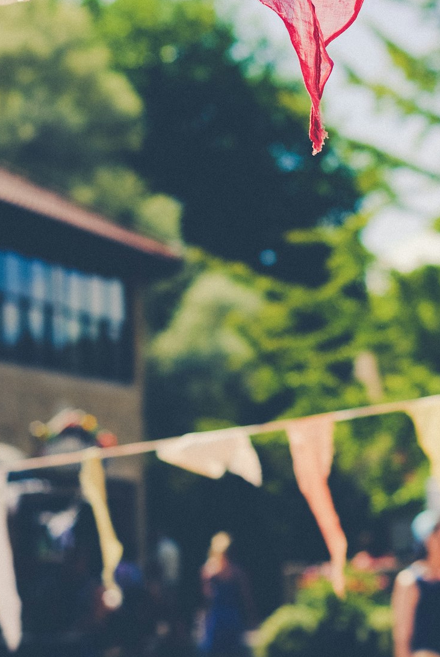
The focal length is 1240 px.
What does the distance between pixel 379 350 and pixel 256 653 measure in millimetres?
3416

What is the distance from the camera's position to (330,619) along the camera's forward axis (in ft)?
38.9

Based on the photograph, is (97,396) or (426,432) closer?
(426,432)

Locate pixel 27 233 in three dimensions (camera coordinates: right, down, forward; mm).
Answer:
(-2942, -1452, 19016)

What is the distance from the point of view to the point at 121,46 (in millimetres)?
36611

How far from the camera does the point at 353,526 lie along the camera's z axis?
90.5 feet

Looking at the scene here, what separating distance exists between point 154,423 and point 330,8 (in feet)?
88.7

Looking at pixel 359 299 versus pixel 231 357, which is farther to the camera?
pixel 231 357

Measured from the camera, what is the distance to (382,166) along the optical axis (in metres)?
13.2

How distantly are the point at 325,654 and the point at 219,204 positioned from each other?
80.0 feet

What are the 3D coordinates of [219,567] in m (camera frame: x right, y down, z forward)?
(-0.01, 2.41, 12.63)

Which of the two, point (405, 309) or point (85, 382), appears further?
point (85, 382)

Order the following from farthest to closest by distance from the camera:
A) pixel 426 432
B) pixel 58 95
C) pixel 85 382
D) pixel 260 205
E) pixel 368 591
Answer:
pixel 260 205, pixel 58 95, pixel 85 382, pixel 368 591, pixel 426 432

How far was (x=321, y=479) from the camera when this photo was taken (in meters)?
5.60

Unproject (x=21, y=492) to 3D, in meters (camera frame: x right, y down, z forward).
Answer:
(-2.12, 1.75, 13.36)

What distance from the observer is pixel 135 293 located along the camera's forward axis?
22.6m

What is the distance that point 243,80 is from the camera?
3643cm

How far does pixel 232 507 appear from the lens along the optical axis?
86.6 ft

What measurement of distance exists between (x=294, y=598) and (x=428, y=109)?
7.64 m

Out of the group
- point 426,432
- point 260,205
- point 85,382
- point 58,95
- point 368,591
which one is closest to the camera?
point 426,432

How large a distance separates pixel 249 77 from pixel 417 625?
31392 mm

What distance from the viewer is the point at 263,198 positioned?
35.3 meters

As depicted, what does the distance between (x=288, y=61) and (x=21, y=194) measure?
65.3 feet
